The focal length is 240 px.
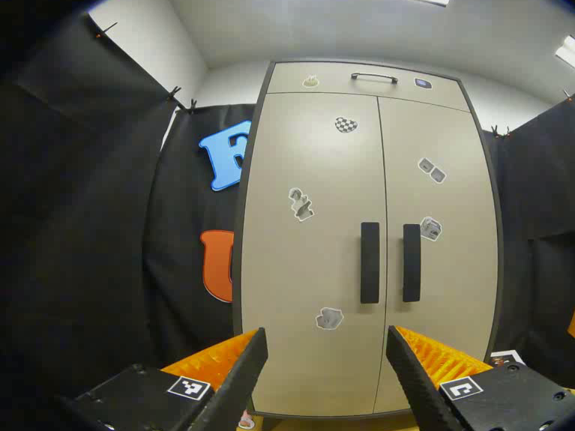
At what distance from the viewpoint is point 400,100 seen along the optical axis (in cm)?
44.1

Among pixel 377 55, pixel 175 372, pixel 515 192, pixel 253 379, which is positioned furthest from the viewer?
pixel 377 55

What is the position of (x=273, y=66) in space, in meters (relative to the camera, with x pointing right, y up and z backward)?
(-0.059, 0.432, -0.506)

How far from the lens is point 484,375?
4.9cm

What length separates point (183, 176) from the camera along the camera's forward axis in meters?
0.93

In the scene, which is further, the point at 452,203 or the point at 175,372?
the point at 452,203

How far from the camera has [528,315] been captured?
56.0 centimetres

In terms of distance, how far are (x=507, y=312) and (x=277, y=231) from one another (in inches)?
40.47

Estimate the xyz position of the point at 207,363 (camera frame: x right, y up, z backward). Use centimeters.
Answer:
(-4.5, -8.2, -9.5)

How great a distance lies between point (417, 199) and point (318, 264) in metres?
0.23

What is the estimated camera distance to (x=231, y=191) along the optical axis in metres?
0.93

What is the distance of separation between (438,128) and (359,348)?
20.99 inches

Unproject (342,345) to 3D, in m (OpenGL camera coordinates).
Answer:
(0.088, -0.260, -0.357)

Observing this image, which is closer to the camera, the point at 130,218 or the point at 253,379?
the point at 253,379

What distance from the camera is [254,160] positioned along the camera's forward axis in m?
0.44

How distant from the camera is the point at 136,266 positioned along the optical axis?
0.78 metres

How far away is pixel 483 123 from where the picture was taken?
1.21m

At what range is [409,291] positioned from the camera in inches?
13.60

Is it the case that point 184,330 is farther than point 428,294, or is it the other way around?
point 184,330

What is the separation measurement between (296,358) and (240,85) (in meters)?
1.87

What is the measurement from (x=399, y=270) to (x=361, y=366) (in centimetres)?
21.9

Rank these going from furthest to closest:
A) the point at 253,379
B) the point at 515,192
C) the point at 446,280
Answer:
the point at 515,192, the point at 446,280, the point at 253,379

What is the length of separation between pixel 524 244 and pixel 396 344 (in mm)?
1059
